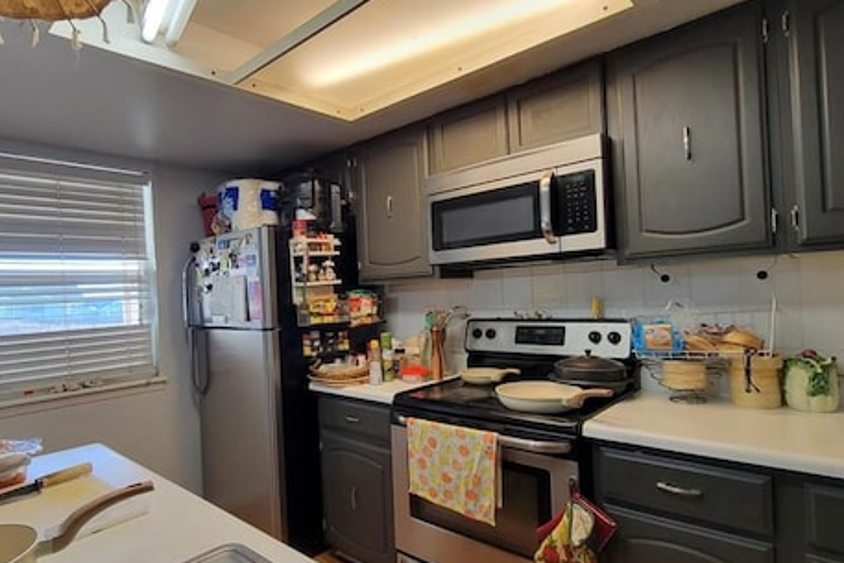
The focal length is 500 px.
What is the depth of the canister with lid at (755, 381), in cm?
158.6
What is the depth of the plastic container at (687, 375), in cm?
169.1
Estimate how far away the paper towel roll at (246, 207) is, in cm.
265.6
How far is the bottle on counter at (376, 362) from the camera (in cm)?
241.0
